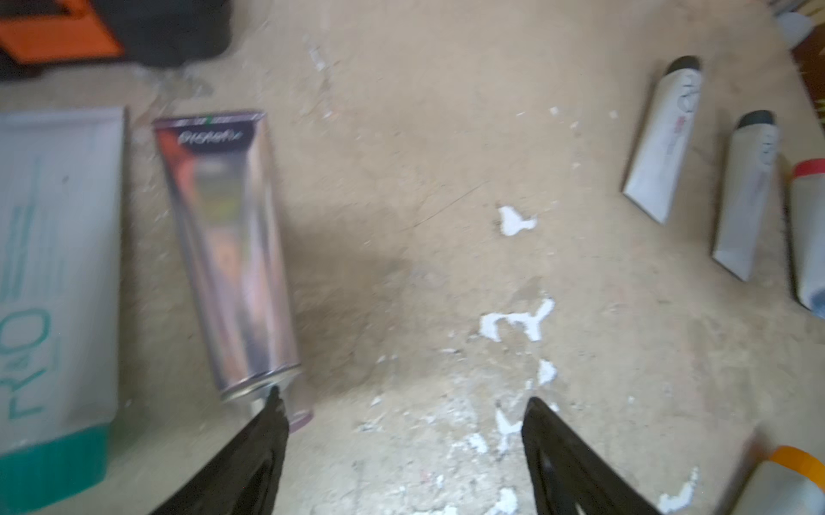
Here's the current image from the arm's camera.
What is the lateral distance, with direction, from the gripper tips to the shiny-ended tube located at (216,151) (m)?
0.101 meters left.
Would a 0.05 meters advance of the TCP along its approach vector fall short of the shiny-ended tube located at (216,151)?
Yep.
